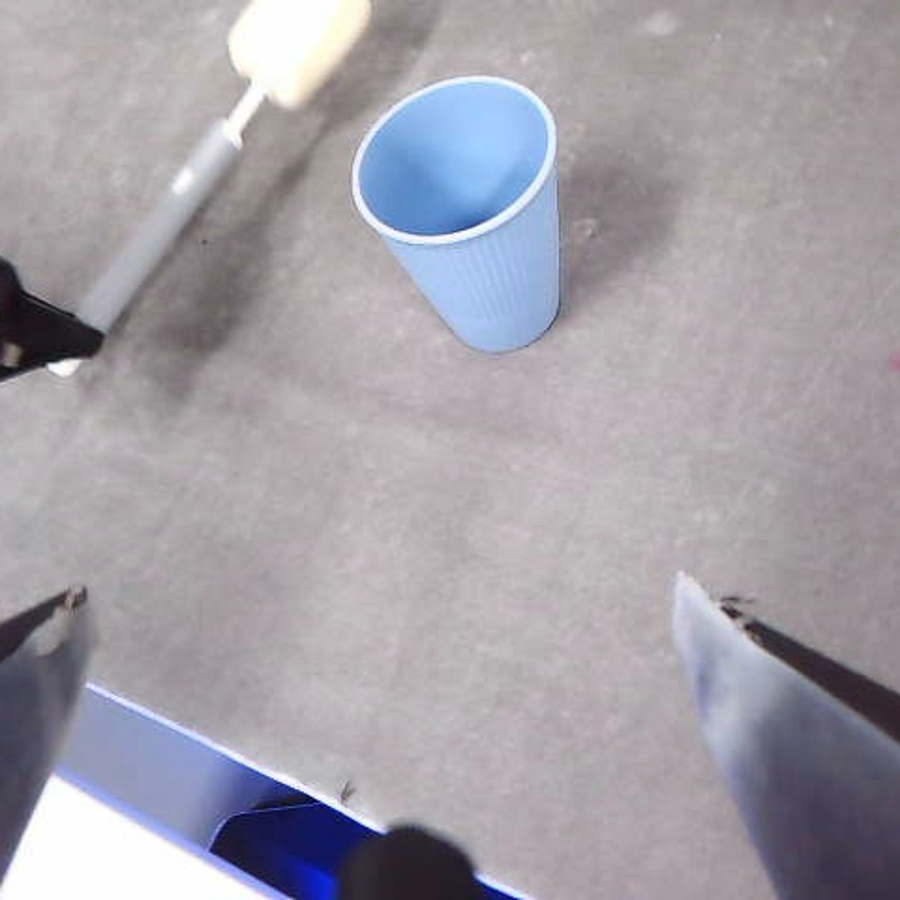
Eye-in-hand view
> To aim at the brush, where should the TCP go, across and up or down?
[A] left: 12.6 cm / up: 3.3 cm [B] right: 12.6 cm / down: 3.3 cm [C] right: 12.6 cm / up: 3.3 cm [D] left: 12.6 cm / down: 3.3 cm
[A]
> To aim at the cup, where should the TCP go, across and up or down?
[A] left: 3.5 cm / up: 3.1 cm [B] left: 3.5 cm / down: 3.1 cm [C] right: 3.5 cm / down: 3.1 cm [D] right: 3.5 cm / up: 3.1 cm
[D]
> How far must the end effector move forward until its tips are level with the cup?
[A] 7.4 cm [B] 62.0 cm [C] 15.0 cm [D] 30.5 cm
[D]
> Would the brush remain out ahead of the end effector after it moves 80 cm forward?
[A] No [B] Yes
[A]
